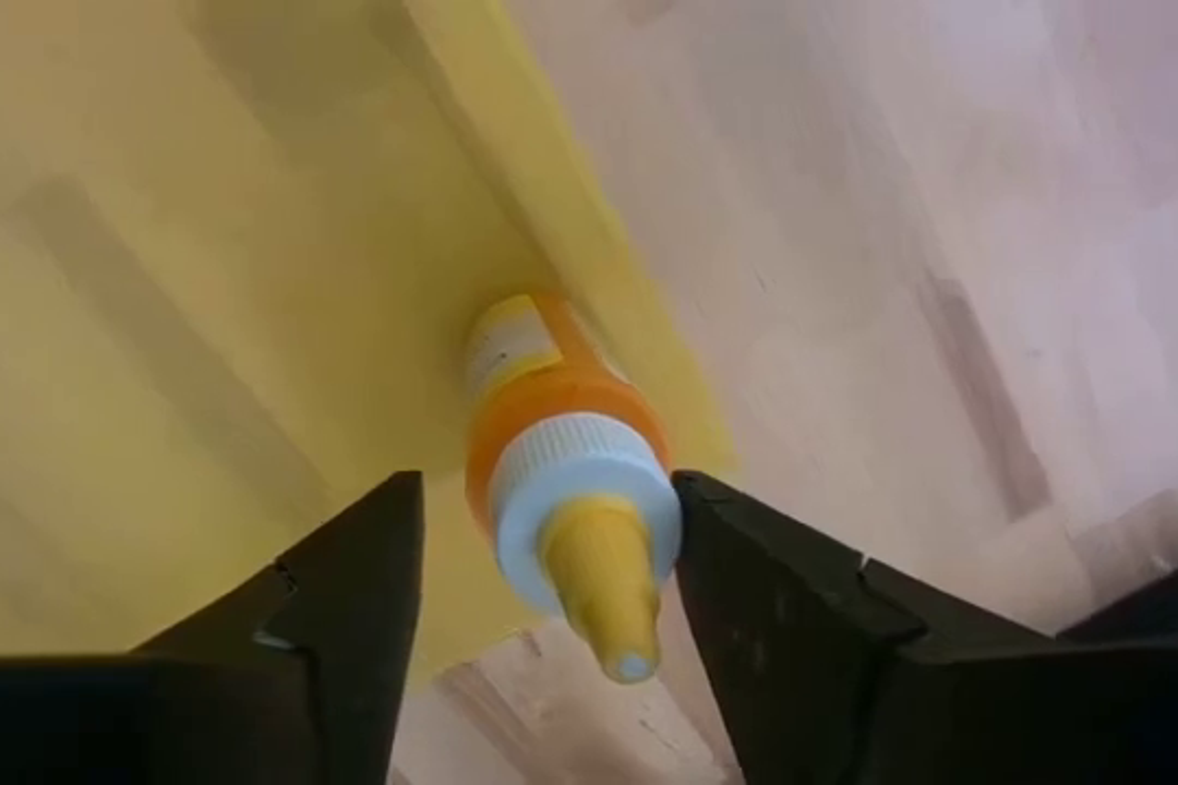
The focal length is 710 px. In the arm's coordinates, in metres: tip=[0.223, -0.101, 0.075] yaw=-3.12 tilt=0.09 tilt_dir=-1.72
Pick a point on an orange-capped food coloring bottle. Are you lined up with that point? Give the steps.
Orange-capped food coloring bottle: pixel (572, 498)
Going straight down, the gripper lands at: (562, 508)
Gap right in the image ≈ 0.000 m
Gap up in the image ≈ 0.006 m
Image right, in the arm's axes = (cos(yaw), sin(yaw)) = (cos(-3.12), sin(-3.12)) = (-1.000, -0.022)
Image up, in the arm's axes = (-sin(yaw), cos(yaw)) = (0.022, -1.000)
Move = gap right × image right + gap up × image up = 0.000 × (-1.000, -0.022) + 0.006 × (0.022, -1.000) = (0.000, -0.006) m
Goal = tip + move = (0.223, -0.101) + (0.000, -0.006) = (0.223, -0.107) m
Distance to move = √(0.000² + (-0.006)²) = 0.006 m
Lined up (within 0.02 m)? 0.006 < 0.02, so yes
